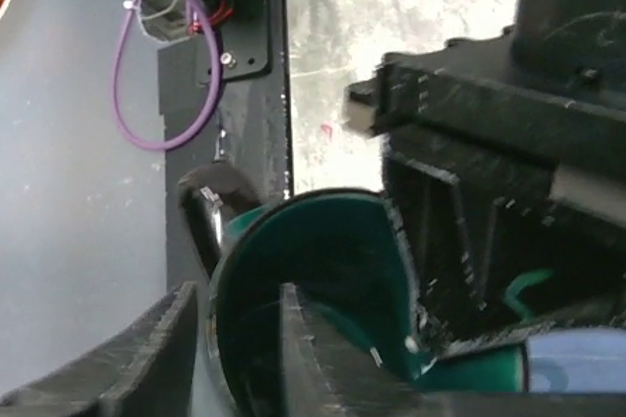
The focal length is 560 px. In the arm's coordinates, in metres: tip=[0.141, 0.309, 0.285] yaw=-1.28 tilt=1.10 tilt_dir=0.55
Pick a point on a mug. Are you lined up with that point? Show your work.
Mug: at (328, 241)
Where the gripper would land if it went straight down: (236, 299)
Error right in the picture ≈ 0.014 m
Error up in the picture ≈ 0.019 m
Picture right, in the arm's axes = (cos(yaw), sin(yaw)) = (cos(-1.28), sin(-1.28)) = (0.287, -0.958)
Picture up, in the arm's axes = (-sin(yaw), cos(yaw)) = (0.958, 0.287)
Move = error right × picture right + error up × picture up = 0.014 × (0.287, -0.958) + 0.019 × (0.958, 0.287) = (0.022, -0.008) m
New position = tip + move = (0.141, 0.309) + (0.022, -0.008) = (0.163, 0.301) m
Length of the move = √(0.022² + (-0.008)²) = 0.023 m
Lined up (within 0.02 m)? 0.023 ≥ 0.02, so no
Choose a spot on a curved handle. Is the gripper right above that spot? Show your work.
Curved handle: at (219, 194)
Where the gripper would land if it went straight down: (236, 299)
Error right in the picture ≈ -0.014 m
Error up in the picture ≈ 0.033 m
Picture right, in the arm's axes = (cos(yaw), sin(yaw)) = (cos(-1.28), sin(-1.28)) = (0.287, -0.958)
Picture up, in the arm's axes = (-sin(yaw), cos(yaw)) = (0.958, 0.287)
Move = error right × picture right + error up × picture up = -0.014 × (0.287, -0.958) + 0.033 × (0.958, 0.287) = (0.028, 0.023) m
New position = tip + move = (0.141, 0.309) + (0.028, 0.023) = (0.169, 0.332) m
Length of the move = √(0.028² + 0.023²) = 0.036 m
Lined up (within 0.02 m)? 0.036 ≥ 0.02, so no
